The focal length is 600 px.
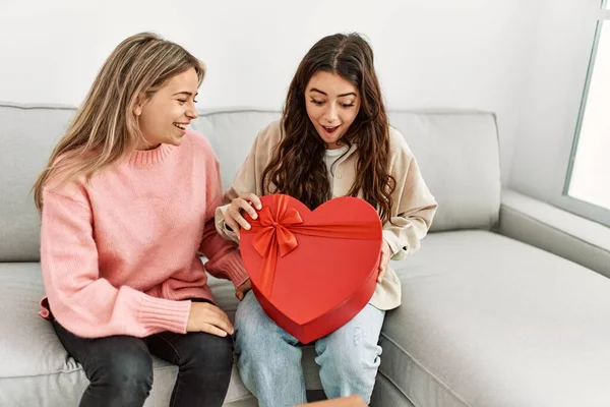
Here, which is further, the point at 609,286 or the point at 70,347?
the point at 609,286

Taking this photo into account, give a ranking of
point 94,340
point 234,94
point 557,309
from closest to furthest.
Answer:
point 94,340 → point 557,309 → point 234,94

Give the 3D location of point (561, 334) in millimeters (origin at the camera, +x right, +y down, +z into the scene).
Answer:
(546, 278, 1268)

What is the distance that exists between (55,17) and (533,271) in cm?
151

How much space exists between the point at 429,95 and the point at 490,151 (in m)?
0.34

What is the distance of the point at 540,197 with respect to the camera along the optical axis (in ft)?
7.46

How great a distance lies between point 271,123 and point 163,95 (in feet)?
1.22

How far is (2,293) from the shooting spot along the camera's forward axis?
1355 millimetres

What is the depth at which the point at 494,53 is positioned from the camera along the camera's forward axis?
2211mm

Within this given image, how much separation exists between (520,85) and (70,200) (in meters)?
1.77

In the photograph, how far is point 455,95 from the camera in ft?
7.29

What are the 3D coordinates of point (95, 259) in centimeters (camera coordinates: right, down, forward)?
(-42, 11, 120)

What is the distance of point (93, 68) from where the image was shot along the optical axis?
1.79 meters

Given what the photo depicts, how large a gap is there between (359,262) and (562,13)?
1458 millimetres

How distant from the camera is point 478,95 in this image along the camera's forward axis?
225cm

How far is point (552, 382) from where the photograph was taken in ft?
3.62

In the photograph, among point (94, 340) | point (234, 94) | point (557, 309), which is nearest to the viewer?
point (94, 340)

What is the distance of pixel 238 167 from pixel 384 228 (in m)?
0.49

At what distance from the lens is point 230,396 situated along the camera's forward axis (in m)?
1.26

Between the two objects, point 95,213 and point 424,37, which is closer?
point 95,213

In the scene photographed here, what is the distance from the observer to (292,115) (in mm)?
1424

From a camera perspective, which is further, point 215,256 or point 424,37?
point 424,37

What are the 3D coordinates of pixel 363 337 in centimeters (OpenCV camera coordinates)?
(12, 28, 126)
